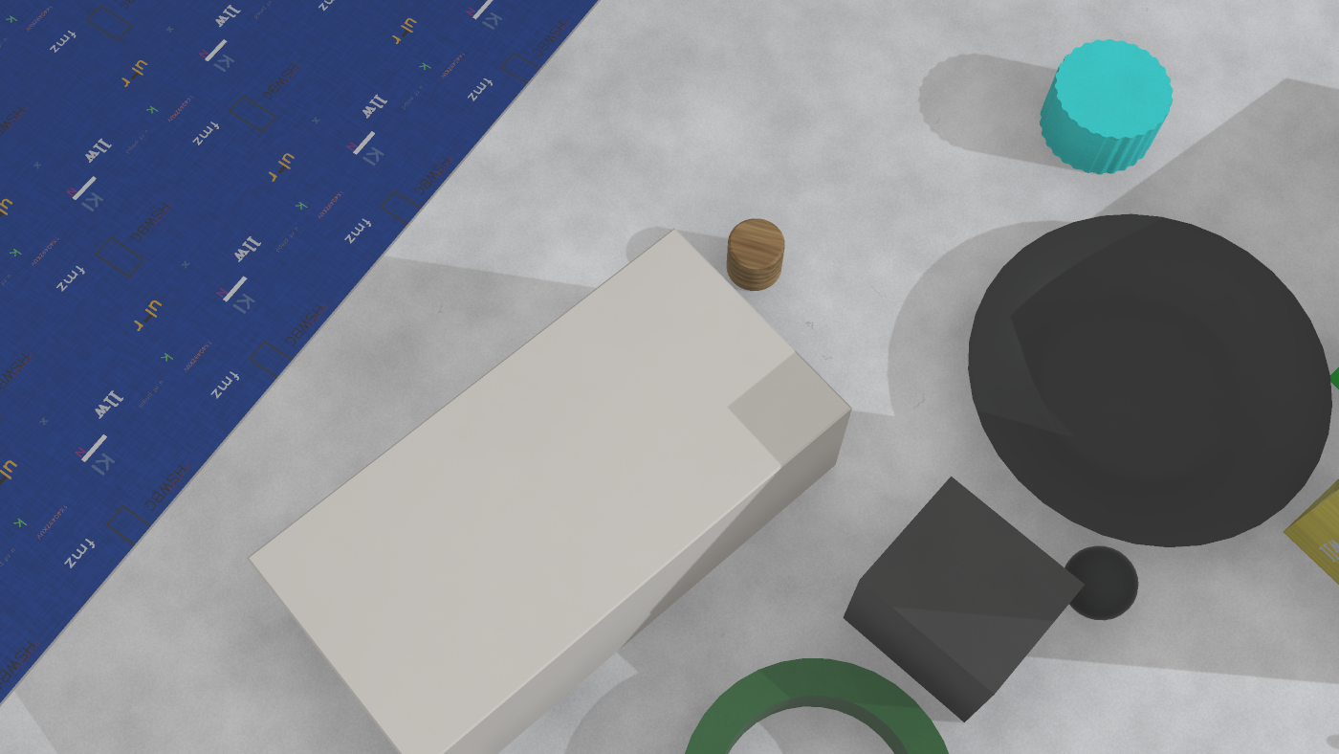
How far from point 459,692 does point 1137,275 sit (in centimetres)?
34.3

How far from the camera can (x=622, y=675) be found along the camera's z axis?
0.589 meters

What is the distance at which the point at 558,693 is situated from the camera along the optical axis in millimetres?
572

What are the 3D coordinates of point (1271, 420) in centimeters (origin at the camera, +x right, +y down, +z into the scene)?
(25.2, 1.8, 61.8)

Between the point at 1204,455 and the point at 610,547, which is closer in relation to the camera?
the point at 610,547

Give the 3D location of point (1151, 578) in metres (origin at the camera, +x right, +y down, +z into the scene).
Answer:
(0.197, 0.082, 0.603)

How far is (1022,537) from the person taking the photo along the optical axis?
547 millimetres

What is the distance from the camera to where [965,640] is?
533 millimetres

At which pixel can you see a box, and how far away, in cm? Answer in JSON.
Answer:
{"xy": [556, 505], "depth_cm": 54.6}

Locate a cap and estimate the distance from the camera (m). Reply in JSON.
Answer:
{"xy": [1106, 106], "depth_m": 0.653}

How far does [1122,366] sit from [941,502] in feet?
0.439

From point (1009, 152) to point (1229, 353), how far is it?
0.133m

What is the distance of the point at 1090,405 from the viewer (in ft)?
2.059

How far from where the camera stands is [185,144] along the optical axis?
1574mm

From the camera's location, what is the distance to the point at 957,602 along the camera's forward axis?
538mm

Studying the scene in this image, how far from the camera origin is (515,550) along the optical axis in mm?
540

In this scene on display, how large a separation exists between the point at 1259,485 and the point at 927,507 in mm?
153

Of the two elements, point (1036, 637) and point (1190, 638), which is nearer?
point (1036, 637)
